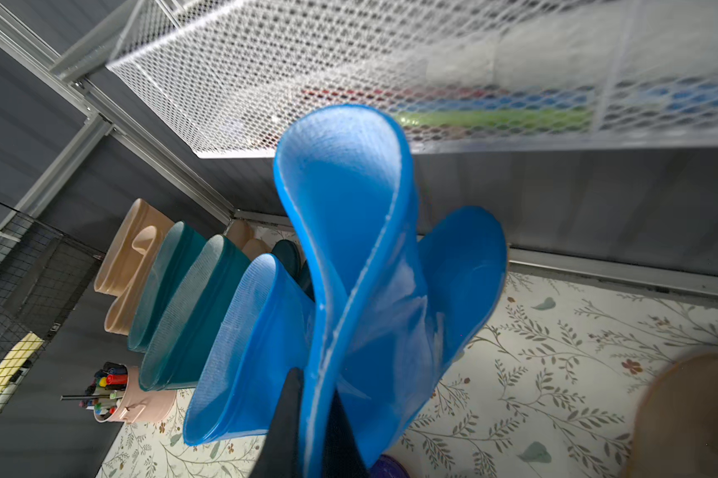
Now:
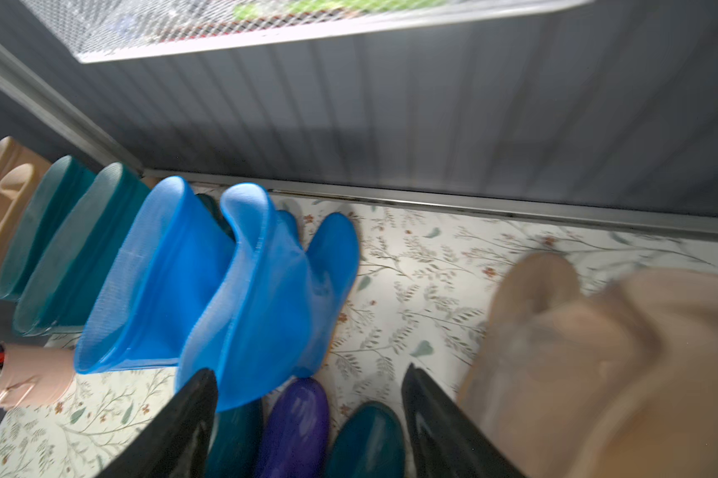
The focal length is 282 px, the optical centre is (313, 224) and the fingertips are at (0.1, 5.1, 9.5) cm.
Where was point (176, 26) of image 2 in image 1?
[278, 131]
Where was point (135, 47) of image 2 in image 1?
[242, 147]
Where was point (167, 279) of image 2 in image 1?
[261, 353]
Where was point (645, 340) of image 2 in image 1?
out of view
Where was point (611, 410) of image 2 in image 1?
out of view
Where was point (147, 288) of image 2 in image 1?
[244, 362]
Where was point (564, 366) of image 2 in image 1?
out of view
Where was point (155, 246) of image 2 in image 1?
[251, 320]
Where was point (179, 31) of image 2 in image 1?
[281, 136]
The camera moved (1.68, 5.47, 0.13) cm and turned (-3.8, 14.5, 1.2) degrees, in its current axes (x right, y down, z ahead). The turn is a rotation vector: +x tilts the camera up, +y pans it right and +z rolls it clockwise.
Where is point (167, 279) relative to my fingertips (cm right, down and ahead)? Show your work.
In image 1: (261, 353)
Lens distortion: small
Without the rotation = (261, 353) rotated by (3.8, -14.5, -1.2) degrees = (187, 342)
Disparity in y = 342 - 279 = 63 px
Pixels from centre = 342 - 224 = 118 px
Depth = (focal length * move down - pixels from centre * move ahead) / disparity = (282 * 5.47 - 118 * 0.13) / 63 = (1542.54 - 15.34) / 63 = 1527.2 / 63 = 24.2 cm
Right of the camera: about -12.6 cm
Down from the camera: about 4.4 cm
From the fingertips = (right, down, depth) - fingertips = (-12.6, 4.4, 24.2) - (0.1, 5.1, 9.5) = (-12.7, -0.7, 14.7) cm
If I closed now, would that point be between the fingertips? no
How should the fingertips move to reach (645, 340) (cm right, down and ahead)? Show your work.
In image 1: out of view, so can't triangulate
Depth: about 13.6 cm
Right of the camera: about 16.1 cm
Down from the camera: about 5.2 cm
From the fingertips = (right, down, depth) - fingertips = (16.1, 5.2, 13.6) - (0.1, 5.1, 9.5) = (16.0, 0.1, 4.1) cm
If I closed now, would that point be between the fingertips? no
